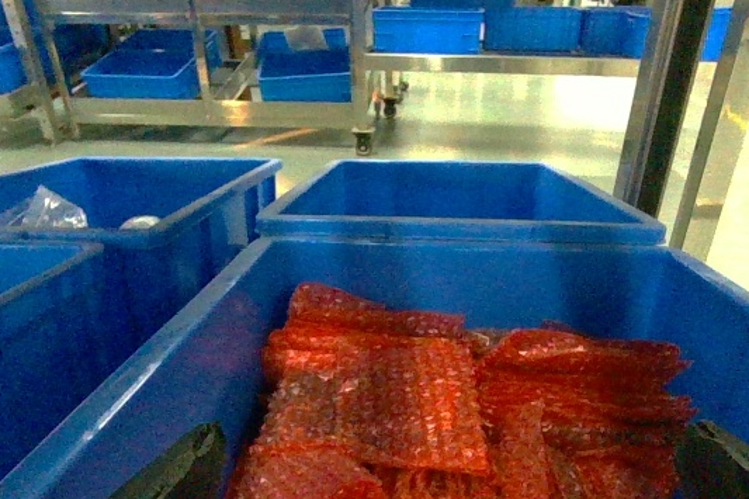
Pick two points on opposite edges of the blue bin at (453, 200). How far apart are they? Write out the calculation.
True span ≈ 35.6 cm
Edges: (283, 198), (626, 204)
Span in pixels = √((626 - 283)² + (204 - 198)²) = 343 px
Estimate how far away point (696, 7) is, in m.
0.63
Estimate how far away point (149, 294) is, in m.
0.52
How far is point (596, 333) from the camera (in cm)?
49.7
